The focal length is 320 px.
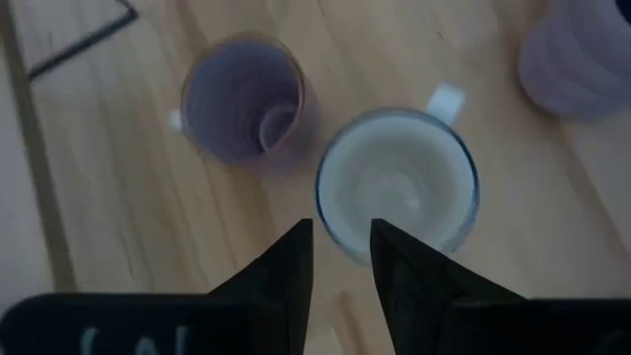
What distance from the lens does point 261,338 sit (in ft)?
0.14

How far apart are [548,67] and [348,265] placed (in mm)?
207

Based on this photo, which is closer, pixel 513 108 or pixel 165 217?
pixel 513 108

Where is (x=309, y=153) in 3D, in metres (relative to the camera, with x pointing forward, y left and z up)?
(0.293, 0.008, 0.025)

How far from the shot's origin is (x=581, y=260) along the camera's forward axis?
239 mm

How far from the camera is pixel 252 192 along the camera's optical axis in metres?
0.30

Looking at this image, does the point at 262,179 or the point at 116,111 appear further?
the point at 116,111

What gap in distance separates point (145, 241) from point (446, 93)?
31.9cm

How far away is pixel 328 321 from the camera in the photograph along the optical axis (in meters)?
0.28

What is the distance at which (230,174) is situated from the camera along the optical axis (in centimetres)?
30.8

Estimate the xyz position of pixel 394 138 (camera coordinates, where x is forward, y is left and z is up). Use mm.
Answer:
(193, -47, 25)

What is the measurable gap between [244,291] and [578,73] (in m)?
0.23

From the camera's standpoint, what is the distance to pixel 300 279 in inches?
2.86

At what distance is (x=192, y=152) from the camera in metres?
0.32

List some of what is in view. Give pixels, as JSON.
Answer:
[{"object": "white mug", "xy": [397, 185]}]

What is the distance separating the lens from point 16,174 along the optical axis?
7.00 inches

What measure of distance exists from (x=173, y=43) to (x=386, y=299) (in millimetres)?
350

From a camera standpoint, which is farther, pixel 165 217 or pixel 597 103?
pixel 165 217
